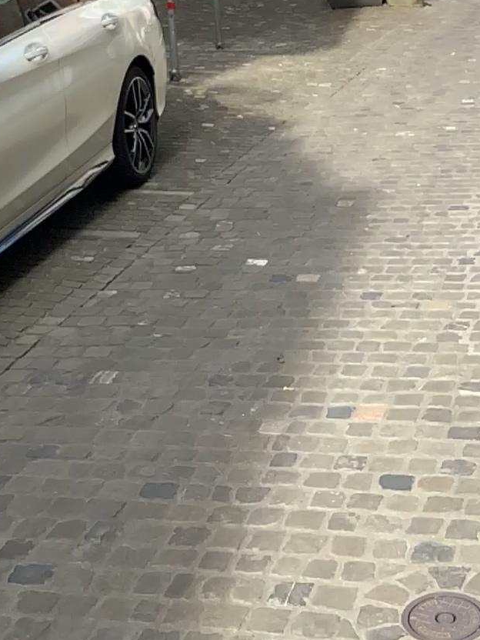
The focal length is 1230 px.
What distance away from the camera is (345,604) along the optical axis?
2765 mm

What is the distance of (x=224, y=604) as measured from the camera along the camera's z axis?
9.24 ft

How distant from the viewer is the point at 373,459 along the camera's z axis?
3.38 m

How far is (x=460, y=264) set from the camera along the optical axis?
15.8 feet

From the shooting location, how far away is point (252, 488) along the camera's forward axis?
10.8 feet

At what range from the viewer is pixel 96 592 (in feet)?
9.57

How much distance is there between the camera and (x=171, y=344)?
4.36m

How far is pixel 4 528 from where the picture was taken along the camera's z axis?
3.23 metres
